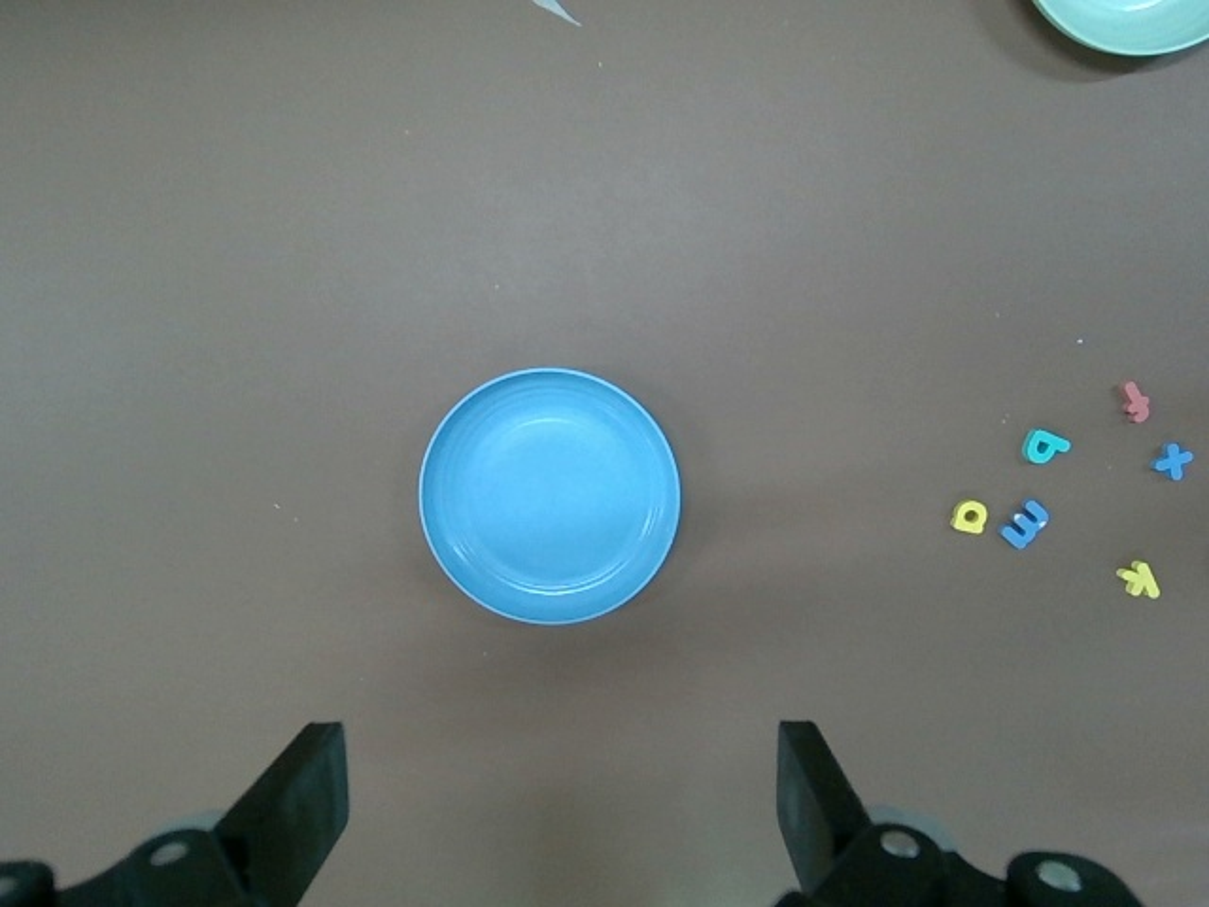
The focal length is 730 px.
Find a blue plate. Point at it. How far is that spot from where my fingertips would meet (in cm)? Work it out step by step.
Where the fingertips would meet: at (564, 738), depth ≈ 16.4 cm
Blue plate: at (548, 473), depth ≈ 57.1 cm
Forward = object depth − fingertip depth = 57.1 − 16.4 = 40.7 cm
Right of the fingertips ≈ -3.8 cm
Down from the fingertips ≈ -5.3 cm
Total distance = √(forward² + right² + down²) = √(40.7² + (-3.8)² + (-5.3)²) = 41.2 cm
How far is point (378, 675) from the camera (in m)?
0.599
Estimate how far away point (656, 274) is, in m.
0.554
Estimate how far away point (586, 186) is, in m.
0.544
